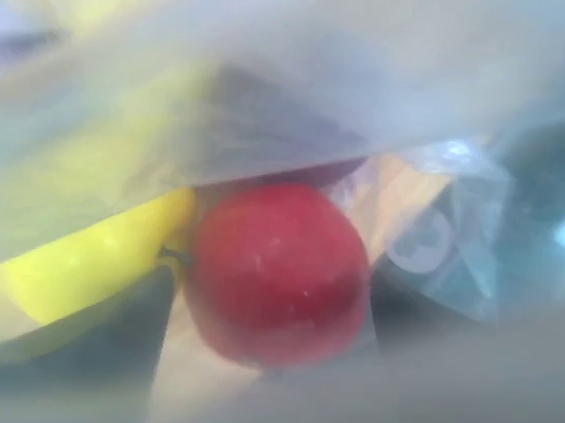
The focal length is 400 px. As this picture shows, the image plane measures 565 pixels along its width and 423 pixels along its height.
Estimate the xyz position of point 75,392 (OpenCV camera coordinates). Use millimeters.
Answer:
(-40, 35, 75)

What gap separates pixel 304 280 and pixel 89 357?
2.88 inches

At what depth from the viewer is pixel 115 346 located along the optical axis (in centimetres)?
9.3

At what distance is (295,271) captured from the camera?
0.447ft

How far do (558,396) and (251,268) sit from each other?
0.321 feet

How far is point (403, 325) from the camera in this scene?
111mm

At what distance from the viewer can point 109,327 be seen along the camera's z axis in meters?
0.091

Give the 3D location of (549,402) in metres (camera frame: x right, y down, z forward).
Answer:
(0.036, 0.026, 0.053)

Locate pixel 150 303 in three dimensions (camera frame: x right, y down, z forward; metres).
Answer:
(-0.040, 0.028, 0.119)

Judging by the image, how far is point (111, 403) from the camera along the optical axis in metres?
0.091

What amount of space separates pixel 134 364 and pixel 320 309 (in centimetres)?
6.1

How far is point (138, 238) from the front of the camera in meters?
0.157

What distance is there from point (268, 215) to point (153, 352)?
0.200 ft

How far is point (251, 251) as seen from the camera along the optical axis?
0.140 metres

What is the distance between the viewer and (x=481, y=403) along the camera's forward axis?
0.070 metres

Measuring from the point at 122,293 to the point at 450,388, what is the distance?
3.52 inches

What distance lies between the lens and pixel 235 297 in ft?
0.453
